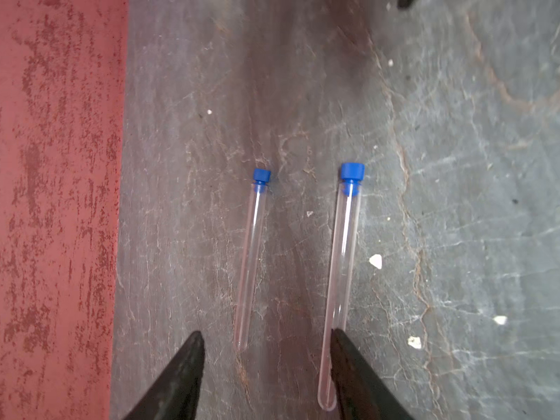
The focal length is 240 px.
1. How far does the surface at (483, 88) lie from the point of view of this shot? Measure in cm. Round it. Tell me briefly.
The surface at (483, 88) is at a depth of 14 centimeters.
2. how far away is the surface at (20, 114) from the camera in this shot
Measure in cm. Round it. Answer in a sentence.
The surface at (20, 114) lies at roughly 36 centimeters from the camera.
3. Compare the depth of the surface at (256, 95) and the surface at (153, 96); which is closer to the camera? Answer in a sentence.
In the depth comparison of the surface at (256, 95) and the surface at (153, 96), the closer one is the surface at (256, 95).
4. is the surface at (436, 369) nearer to camera compared to the surface at (235, 16)
Yes or no?
yes
5. Checking: how far is the surface at (10, 267) from my camera right now? Measure in cm. Round it. Answer in a sentence.
The estimated depth of the surface at (10, 267) from the camera is 34 centimeters.
6. The surface at (20, 114) from the surface at (256, 95), distance? Measure in cm. Round it. Answer in a sentence.
The estimated distance from the surface at (256, 95) to the surface at (20, 114) is 41 centimeters.
